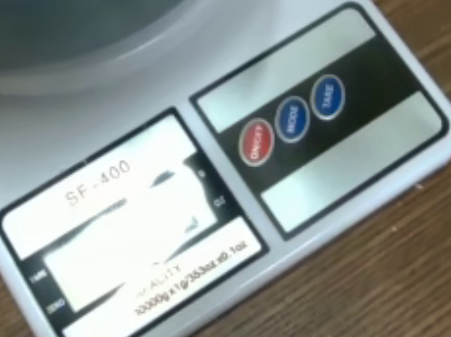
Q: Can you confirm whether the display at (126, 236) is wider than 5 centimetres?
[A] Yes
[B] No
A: A
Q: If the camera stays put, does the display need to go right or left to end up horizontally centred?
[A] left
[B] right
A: B
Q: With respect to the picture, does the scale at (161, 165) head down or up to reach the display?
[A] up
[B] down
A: B
